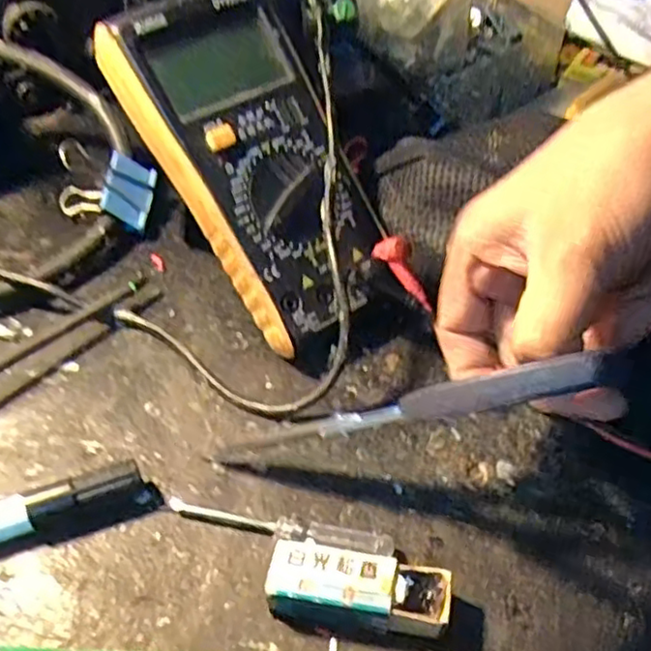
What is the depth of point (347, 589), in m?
0.247
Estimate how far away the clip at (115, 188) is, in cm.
39.8
